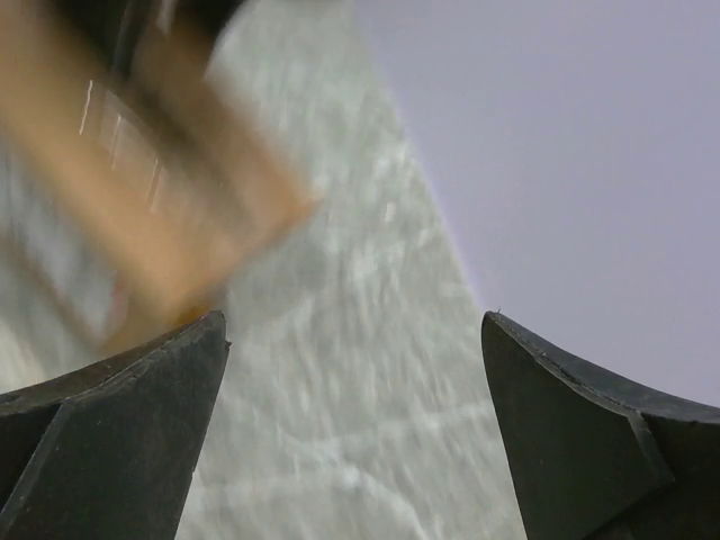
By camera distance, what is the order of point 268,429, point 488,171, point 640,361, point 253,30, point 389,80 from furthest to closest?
1. point 389,80
2. point 488,171
3. point 253,30
4. point 640,361
5. point 268,429

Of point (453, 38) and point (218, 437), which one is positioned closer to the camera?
point (218, 437)

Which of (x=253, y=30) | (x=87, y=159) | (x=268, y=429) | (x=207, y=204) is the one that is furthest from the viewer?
(x=253, y=30)

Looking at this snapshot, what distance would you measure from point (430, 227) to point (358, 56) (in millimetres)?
261

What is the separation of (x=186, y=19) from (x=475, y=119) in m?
0.39

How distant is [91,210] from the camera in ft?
0.61

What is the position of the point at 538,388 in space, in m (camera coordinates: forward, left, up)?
(0.100, -0.038, -0.027)

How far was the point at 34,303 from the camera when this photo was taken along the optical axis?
0.28m

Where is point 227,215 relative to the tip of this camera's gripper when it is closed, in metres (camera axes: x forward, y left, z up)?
(0.075, 0.066, 0.045)

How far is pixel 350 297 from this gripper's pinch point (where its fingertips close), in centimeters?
29.9

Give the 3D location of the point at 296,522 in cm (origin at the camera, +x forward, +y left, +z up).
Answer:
(33.5, 5.5, -19.4)

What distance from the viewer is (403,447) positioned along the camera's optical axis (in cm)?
42.3

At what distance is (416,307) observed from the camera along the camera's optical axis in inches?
19.88

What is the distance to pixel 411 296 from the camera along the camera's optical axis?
0.50 meters

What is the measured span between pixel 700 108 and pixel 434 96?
297mm

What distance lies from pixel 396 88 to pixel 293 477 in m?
0.52

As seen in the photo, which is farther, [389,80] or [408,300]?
[389,80]

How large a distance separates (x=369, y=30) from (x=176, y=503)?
67.2 cm

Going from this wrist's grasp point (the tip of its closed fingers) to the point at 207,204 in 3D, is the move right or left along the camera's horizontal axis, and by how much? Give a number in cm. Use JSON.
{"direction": "left", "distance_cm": 7.5}

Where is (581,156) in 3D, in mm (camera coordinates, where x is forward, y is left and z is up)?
(470, -227, 119)

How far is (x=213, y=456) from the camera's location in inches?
12.37

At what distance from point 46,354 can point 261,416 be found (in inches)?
5.97

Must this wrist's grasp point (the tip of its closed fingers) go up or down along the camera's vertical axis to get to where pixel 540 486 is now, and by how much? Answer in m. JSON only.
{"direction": "down", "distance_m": 0.031}

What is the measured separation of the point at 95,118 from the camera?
0.20 metres

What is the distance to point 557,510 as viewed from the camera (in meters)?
0.09

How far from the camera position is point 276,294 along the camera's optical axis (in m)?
0.39

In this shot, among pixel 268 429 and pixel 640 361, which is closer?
pixel 268 429
